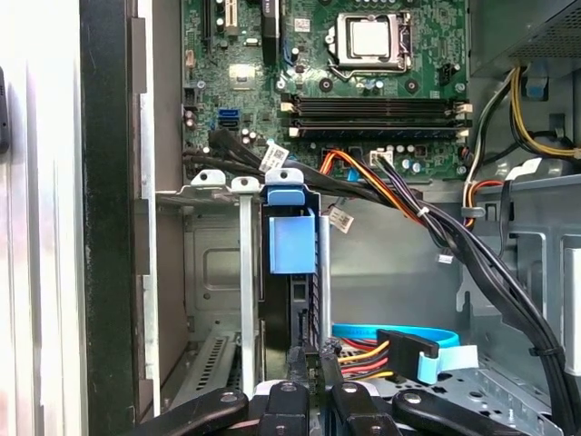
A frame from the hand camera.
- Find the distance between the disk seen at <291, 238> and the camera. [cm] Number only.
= 16.5
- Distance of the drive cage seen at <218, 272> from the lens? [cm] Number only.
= 31.7
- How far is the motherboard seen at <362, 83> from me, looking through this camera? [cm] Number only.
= 30.9
